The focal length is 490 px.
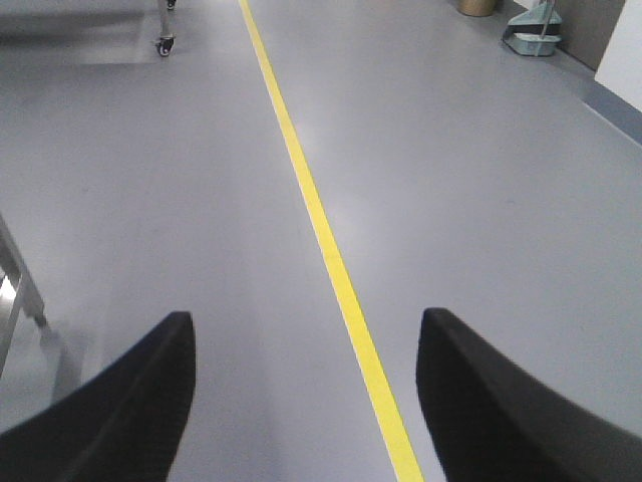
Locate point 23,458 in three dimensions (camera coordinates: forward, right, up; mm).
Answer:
(80, -46, -38)

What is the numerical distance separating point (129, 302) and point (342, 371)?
60.8cm

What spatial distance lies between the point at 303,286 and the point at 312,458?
19.05 inches

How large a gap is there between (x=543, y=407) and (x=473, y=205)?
1.75 meters

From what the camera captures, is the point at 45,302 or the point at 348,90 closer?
the point at 45,302

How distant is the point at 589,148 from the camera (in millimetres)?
2097

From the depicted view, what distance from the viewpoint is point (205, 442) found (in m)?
1.08

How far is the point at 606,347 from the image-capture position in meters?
1.32

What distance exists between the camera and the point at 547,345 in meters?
1.31

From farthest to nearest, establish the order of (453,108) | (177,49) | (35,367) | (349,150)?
(177,49)
(453,108)
(349,150)
(35,367)

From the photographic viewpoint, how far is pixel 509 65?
2.71 meters

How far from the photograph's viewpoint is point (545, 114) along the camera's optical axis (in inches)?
90.65

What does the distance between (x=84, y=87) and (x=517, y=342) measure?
210.3cm

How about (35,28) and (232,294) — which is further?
(35,28)

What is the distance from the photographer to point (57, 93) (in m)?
2.27

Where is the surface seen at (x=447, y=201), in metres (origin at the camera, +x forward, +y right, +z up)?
(1.769, 0.487, 0.065)

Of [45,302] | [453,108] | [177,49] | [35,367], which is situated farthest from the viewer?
[177,49]

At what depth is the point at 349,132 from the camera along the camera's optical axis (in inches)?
83.03

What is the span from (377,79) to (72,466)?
2573mm

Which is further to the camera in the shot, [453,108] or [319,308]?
[453,108]

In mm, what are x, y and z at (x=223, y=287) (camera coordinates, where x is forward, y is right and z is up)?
(1420, -251, -195)

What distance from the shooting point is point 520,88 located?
250.1cm

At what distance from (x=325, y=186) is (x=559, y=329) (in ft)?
2.87
